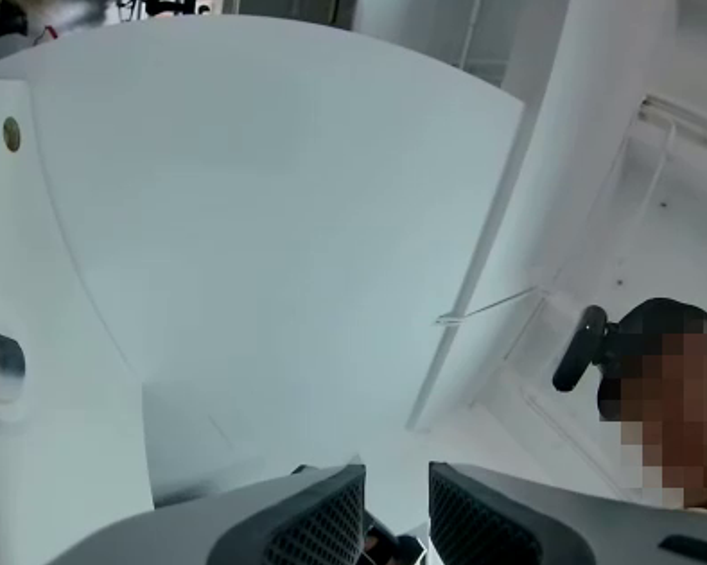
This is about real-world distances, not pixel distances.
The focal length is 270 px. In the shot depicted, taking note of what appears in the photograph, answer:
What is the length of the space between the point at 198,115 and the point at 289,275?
19.27 inches

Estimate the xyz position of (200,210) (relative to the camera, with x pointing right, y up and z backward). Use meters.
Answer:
(-0.371, 0.179, -0.634)

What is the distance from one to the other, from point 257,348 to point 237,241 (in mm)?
401

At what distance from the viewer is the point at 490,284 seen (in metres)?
1.404

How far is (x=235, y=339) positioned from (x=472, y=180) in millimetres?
1054

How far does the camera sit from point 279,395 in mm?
1104

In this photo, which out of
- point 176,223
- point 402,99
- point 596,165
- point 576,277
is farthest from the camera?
point 576,277

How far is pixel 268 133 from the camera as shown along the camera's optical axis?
0.620 m

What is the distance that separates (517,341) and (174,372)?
2531 millimetres

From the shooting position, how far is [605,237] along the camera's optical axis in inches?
61.10

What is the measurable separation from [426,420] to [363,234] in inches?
74.88

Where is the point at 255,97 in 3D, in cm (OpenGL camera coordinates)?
(-22.7, 41.7, -56.4)

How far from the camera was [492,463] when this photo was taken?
2.001 metres

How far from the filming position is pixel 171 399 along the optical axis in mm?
831

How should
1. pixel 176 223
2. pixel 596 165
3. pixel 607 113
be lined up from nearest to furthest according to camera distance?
pixel 176 223 → pixel 607 113 → pixel 596 165

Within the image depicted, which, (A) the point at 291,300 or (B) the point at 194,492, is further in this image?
(B) the point at 194,492

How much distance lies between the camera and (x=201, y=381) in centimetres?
86.8

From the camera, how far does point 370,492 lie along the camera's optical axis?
178.3 centimetres

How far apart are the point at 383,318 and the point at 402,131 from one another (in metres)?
0.744

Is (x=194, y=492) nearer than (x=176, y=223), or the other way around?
(x=176, y=223)

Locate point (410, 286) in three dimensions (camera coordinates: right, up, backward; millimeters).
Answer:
(244, -13, -1160)

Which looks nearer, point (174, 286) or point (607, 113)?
point (174, 286)

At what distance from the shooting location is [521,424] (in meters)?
2.164
